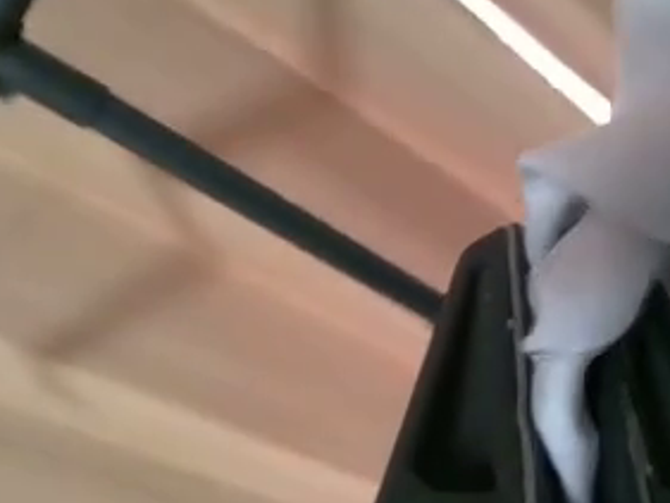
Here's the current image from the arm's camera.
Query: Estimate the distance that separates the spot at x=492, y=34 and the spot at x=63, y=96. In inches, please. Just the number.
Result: 12.0
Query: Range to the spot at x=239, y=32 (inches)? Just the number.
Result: 22.8
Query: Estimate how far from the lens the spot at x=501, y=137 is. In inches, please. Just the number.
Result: 24.3
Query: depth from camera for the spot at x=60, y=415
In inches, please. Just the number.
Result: 27.4
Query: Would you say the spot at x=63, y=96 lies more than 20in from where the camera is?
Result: No.
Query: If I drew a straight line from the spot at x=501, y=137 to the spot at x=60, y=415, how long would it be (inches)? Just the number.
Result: 16.9
